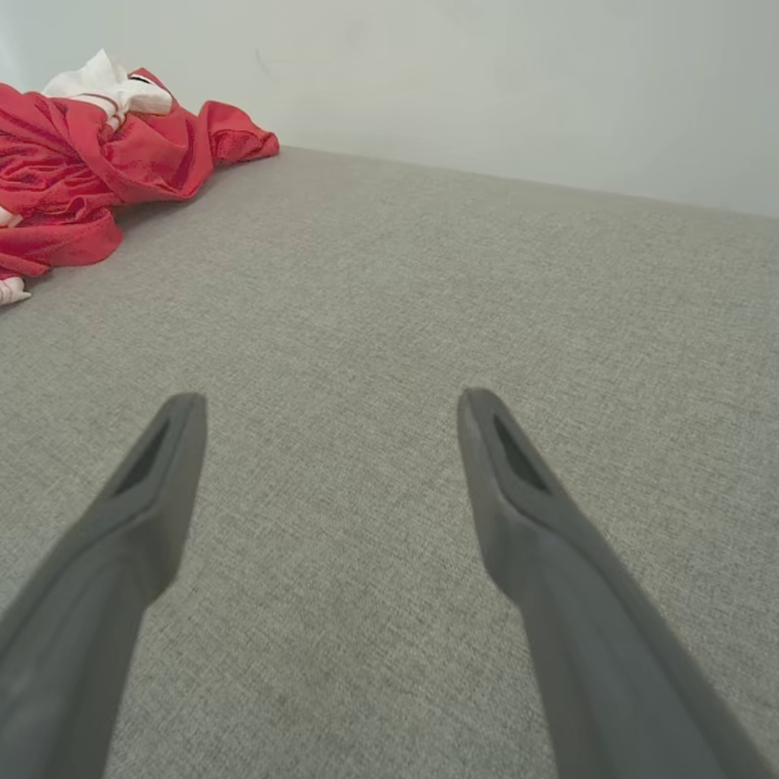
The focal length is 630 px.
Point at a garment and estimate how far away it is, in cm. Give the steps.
Location: (32, 183)
Endpoints: (28, 91), (75, 265)
Apparent size = sqrt((75 - 28)^2 + (265 - 91)^2) = 180 px
Actual size: about 11.0 cm
Depth = focal length * actual size / apparent size = 630 * 11.0 / 180 = 38.5 cm
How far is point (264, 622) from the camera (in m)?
0.175
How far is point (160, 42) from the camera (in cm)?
72.9
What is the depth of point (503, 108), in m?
0.522
